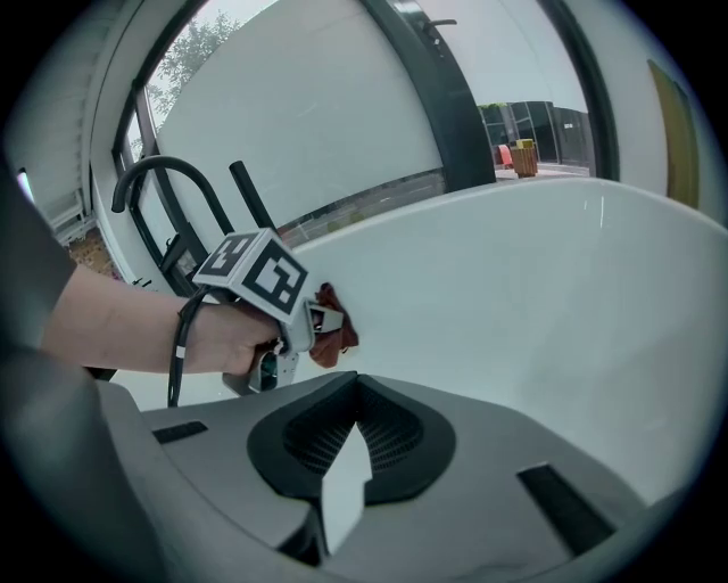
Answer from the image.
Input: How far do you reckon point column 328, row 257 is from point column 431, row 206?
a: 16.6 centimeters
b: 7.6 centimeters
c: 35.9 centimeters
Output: a
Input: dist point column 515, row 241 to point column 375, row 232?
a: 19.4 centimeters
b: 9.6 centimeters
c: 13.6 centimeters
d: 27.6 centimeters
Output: a
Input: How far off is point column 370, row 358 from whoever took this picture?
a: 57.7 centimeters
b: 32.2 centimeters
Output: b
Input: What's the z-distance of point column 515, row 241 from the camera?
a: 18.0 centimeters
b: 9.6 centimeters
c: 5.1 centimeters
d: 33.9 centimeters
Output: a
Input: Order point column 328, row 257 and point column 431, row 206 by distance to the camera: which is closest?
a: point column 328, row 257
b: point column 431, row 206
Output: b
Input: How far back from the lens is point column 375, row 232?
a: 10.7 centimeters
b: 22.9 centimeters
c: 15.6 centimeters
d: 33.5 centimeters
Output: b
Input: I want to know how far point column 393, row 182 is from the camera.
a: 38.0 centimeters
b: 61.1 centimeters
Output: b
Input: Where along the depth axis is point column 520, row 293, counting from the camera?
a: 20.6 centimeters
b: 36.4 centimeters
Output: a
